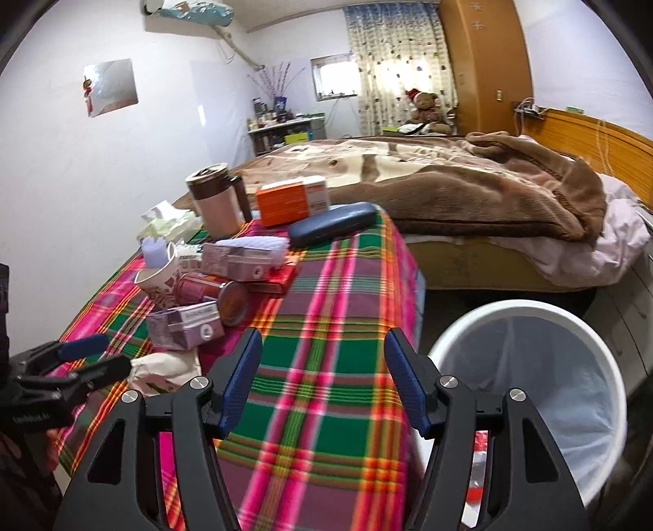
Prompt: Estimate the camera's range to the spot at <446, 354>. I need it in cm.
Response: 19.1 cm

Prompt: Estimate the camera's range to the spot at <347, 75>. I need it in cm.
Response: 206.5 cm

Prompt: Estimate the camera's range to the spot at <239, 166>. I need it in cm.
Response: 123.4 cm

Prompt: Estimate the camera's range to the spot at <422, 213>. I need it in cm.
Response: 57.1 cm

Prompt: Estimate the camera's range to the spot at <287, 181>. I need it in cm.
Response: 43.9 cm

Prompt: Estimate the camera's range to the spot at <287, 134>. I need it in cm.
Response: 236.9 cm

